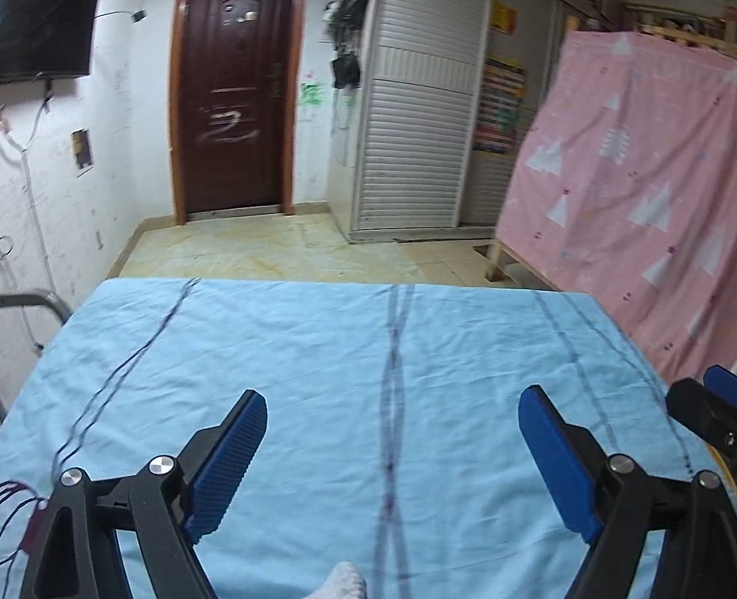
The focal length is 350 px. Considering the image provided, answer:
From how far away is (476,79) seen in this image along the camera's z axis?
1821mm

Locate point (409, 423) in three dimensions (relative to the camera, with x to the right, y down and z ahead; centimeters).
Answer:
(2.6, 8.1, 21.8)

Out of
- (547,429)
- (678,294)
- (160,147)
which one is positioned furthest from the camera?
(160,147)

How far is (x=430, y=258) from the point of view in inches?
84.84

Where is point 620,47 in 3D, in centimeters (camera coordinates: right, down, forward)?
(114.6, -118.4, 98.6)

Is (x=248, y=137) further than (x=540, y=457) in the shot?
Yes

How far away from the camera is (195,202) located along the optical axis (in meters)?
2.35

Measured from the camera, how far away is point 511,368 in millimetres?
268

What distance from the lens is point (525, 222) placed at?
1.63 metres

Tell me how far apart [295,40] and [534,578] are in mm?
2664

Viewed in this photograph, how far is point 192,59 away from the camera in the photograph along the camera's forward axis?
177.8cm

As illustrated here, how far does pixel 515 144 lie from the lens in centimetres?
221.3

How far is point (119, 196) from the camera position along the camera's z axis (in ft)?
5.71

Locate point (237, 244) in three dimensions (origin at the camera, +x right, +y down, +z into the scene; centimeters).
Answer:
(-83.3, -34.5, 211.1)

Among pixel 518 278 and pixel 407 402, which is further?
pixel 518 278

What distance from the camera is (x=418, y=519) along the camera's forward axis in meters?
0.16

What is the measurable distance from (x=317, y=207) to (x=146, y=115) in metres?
1.52

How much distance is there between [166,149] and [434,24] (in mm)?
1939

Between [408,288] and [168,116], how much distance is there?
2432 mm

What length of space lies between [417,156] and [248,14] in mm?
1633

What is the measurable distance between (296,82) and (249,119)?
0.42m

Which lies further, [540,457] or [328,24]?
[328,24]

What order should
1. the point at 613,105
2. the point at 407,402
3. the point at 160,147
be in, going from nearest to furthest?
the point at 407,402 → the point at 613,105 → the point at 160,147
